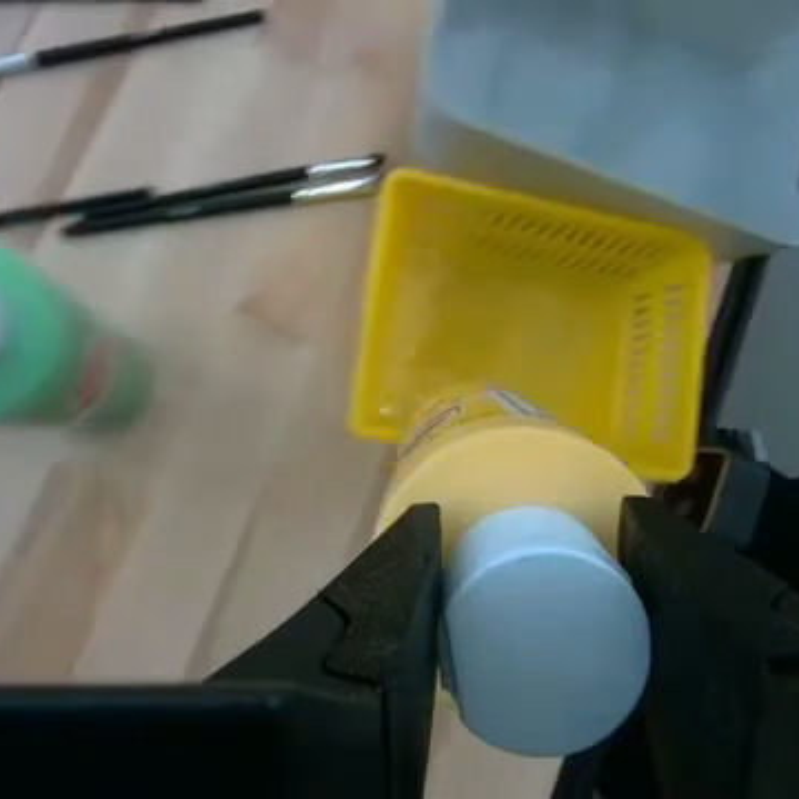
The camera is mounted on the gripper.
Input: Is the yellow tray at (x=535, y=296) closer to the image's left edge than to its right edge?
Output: no
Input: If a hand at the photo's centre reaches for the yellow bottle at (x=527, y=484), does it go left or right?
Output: right
